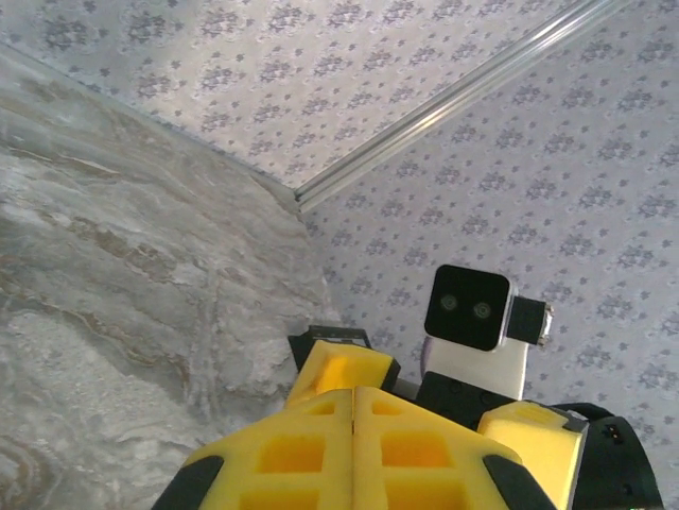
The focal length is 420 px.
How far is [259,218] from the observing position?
0.713m

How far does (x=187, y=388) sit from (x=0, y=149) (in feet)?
0.919

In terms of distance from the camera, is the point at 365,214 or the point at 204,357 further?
the point at 365,214

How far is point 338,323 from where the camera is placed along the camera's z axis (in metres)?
0.775

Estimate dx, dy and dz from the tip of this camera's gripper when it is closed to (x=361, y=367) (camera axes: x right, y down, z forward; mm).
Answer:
(6, 12, 84)

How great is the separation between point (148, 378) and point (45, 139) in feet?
0.867

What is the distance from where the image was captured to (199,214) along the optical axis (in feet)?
1.896

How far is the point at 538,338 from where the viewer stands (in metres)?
0.206

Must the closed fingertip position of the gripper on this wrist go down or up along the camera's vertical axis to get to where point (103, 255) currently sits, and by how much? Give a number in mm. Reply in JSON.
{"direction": "up", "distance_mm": 35}

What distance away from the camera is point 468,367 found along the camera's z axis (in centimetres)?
20.9

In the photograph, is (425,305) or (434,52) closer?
(434,52)

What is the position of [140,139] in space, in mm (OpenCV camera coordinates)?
(-269, -153, 545)

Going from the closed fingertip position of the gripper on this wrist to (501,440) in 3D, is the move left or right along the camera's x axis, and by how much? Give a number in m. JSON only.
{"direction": "right", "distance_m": 0.045}

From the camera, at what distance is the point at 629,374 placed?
589mm

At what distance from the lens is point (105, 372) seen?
0.355 metres

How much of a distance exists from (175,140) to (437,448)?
64.0 centimetres

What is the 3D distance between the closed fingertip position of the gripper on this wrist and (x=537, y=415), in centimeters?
8.8

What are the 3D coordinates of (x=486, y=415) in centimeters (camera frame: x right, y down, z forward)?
(4.3, 4.9, 12.6)

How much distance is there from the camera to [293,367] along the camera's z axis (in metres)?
0.589

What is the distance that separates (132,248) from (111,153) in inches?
5.07

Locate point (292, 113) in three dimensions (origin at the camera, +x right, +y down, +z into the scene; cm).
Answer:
(-9.1, -24.7, 72.3)

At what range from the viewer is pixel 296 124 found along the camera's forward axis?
2.470 ft

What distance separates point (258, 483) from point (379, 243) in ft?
2.687

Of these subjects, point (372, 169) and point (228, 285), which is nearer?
point (228, 285)

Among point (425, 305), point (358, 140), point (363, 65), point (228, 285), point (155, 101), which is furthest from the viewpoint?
point (358, 140)

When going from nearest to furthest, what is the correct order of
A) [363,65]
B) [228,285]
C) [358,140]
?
1. [228,285]
2. [363,65]
3. [358,140]
